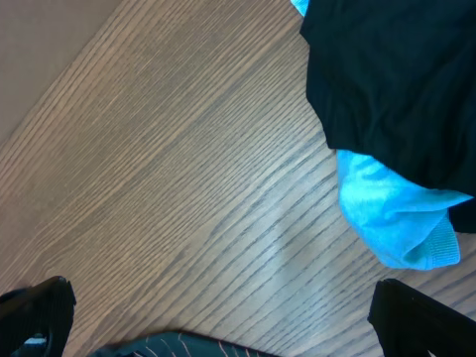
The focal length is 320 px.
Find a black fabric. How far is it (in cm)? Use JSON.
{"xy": [424, 75], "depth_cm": 19.6}
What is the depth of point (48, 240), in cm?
35.8
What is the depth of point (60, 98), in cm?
37.0
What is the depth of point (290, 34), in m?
0.274
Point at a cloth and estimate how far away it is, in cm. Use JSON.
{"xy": [396, 211], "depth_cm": 21.0}
